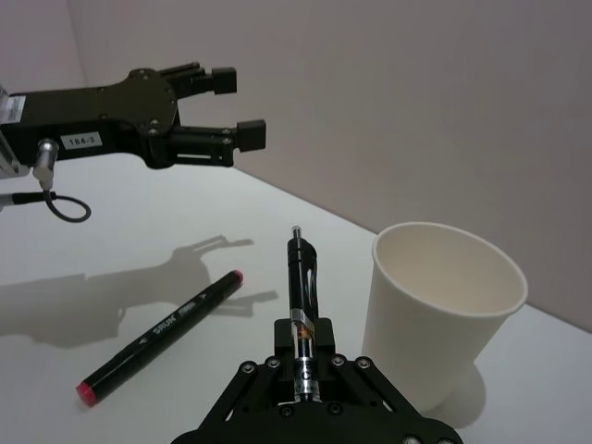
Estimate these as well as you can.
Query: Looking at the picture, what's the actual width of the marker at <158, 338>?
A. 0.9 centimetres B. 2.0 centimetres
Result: B
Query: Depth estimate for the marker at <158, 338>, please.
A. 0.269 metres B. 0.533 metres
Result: A
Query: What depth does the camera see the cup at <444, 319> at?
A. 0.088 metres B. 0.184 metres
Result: B
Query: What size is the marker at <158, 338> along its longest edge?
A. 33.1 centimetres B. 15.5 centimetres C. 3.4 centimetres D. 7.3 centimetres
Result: B
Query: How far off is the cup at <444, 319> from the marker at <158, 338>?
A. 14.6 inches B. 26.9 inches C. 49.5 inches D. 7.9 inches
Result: D
